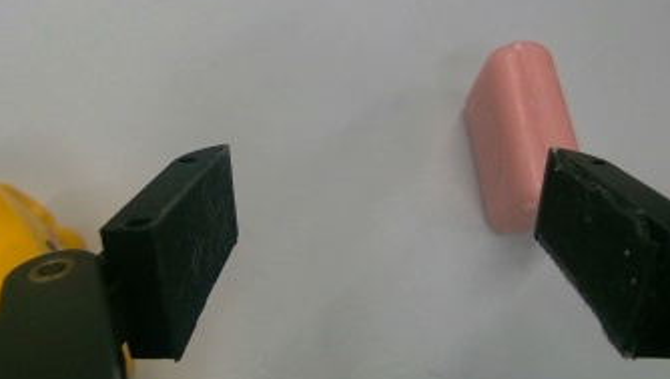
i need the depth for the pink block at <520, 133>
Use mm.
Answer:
About 177 mm.
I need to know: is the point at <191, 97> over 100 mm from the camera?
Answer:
Yes.
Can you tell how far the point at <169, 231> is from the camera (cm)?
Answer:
Close to 7.8 cm.
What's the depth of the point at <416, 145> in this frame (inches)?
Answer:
About 9.1 in from the camera.
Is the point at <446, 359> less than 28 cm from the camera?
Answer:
Yes.
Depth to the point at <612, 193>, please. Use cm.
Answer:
Approximately 8.0 cm.
